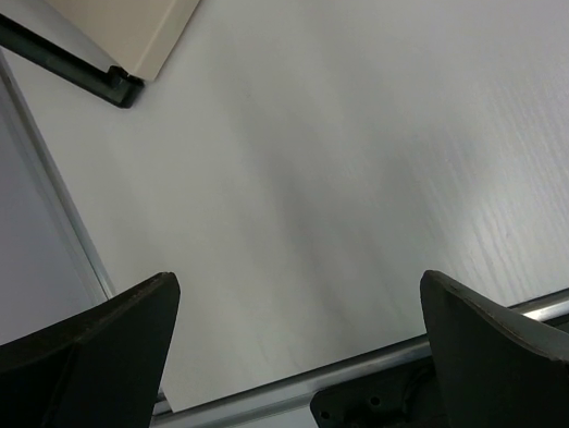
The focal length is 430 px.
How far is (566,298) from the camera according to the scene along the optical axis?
0.833 ft

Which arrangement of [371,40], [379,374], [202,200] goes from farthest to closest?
[202,200] → [379,374] → [371,40]

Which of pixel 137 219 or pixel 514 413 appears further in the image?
pixel 137 219

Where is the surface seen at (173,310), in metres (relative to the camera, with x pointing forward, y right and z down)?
(0.145, -0.038, 0.033)

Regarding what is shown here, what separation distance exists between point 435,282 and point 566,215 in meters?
0.169

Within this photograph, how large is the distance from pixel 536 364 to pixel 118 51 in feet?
1.020

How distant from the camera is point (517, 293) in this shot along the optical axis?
262 mm

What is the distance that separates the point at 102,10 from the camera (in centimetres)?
30.0

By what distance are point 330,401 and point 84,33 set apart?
31.9 cm

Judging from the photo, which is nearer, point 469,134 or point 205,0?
point 469,134

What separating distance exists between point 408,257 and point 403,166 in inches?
2.39

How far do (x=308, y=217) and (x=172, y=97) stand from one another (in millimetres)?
135

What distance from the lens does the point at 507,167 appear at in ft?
0.833

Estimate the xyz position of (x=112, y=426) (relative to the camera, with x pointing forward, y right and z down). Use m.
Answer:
(0.098, -0.040, 0.050)

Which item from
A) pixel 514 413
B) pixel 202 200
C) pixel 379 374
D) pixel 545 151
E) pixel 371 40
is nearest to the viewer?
pixel 514 413

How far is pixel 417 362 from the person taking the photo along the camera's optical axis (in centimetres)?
28.7

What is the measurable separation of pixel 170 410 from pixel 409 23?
1.180ft

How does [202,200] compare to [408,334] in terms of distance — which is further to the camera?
[202,200]

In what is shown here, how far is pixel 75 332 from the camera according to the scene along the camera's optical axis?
0.091 meters

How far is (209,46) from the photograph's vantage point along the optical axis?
11.98 inches

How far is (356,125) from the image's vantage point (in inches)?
11.00

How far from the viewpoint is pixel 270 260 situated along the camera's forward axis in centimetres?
31.4

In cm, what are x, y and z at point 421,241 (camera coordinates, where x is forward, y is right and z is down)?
(27.7, 9.0, 1.8)
